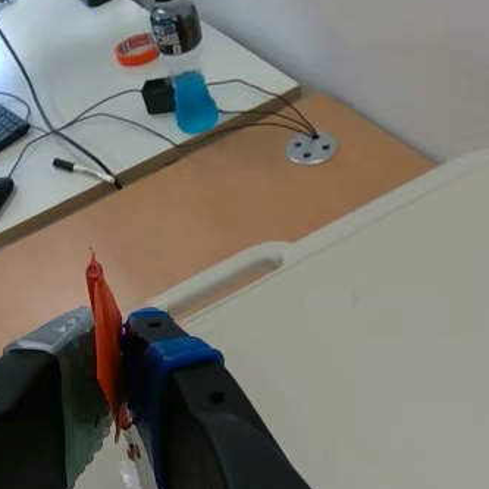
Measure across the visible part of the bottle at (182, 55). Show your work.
Actual size ~ 5.9 cm
Edge pixels: (161, 60), (200, 51)
Apparent size = sqrt((200 - 161)**2 + (60 - 51)**2) = 40 px
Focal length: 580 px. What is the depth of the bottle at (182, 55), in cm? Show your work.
Distance = focal length * actual size / apparent size = 580 * 5.9 / 40 = 85.5 cm
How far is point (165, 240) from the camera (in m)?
0.80
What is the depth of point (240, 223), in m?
0.78
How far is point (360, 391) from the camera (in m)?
0.35
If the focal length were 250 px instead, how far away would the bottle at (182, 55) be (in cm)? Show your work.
Distance = focal length * actual size / apparent size = 250 * 5.9 / 40 = 36.9 cm
